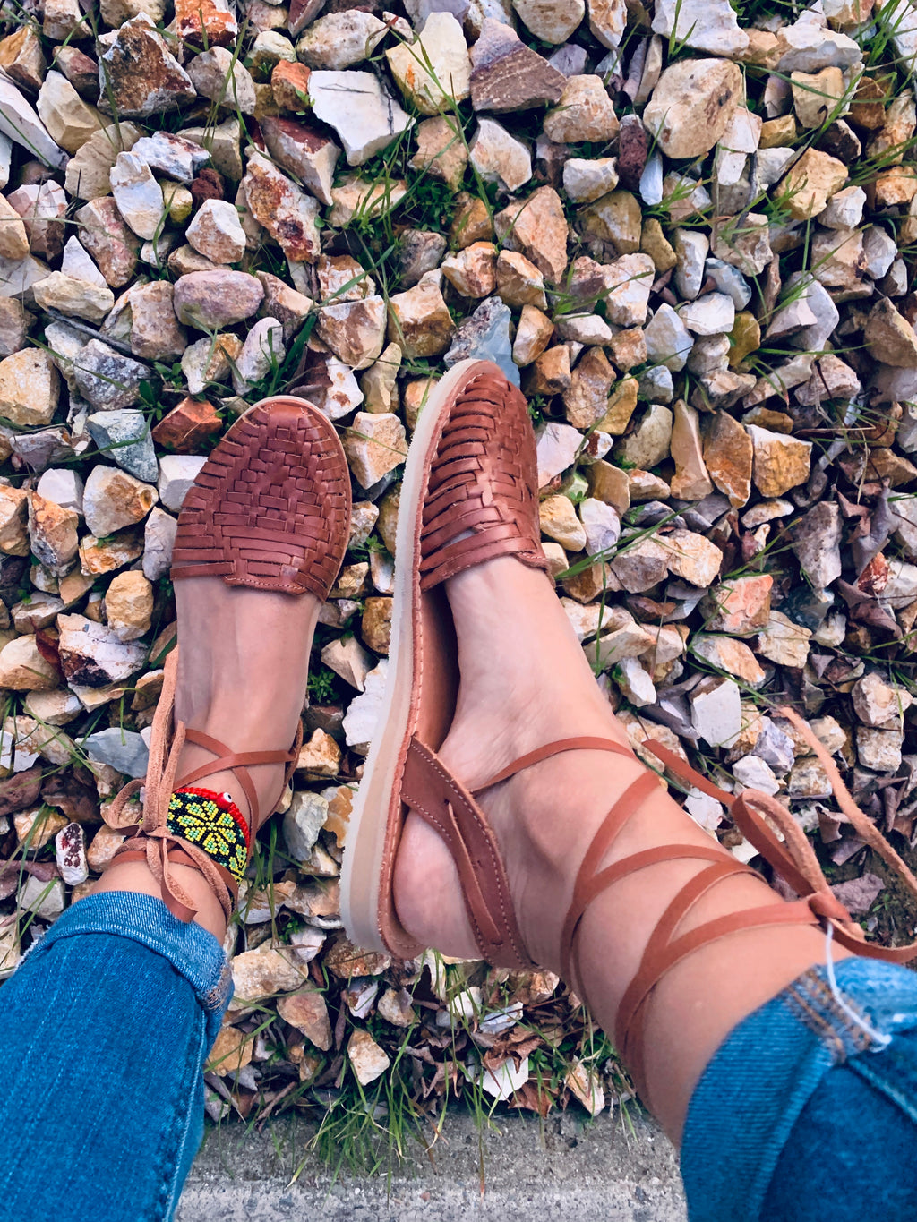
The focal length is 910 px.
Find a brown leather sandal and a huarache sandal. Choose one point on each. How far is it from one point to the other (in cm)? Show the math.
Brown leather sandal: pixel (424, 679), depth ~ 37.8 cm
Huarache sandal: pixel (251, 546), depth ~ 40.4 cm
Difference across the image ~ 9.6 cm
Depth difference = 40.4 - 37.8 = 2.6 cm
Distance = sqrt(difference across the image**2 + depth difference**2) = sqrt(9.6**2 + 2.6**2) = 9.9 cm
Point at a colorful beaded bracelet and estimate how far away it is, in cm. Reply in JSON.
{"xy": [211, 827], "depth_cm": 35.5}
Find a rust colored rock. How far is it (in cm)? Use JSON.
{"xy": [283, 210], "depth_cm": 37.5}
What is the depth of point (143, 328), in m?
0.375
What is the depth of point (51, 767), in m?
0.409
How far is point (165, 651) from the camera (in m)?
0.407
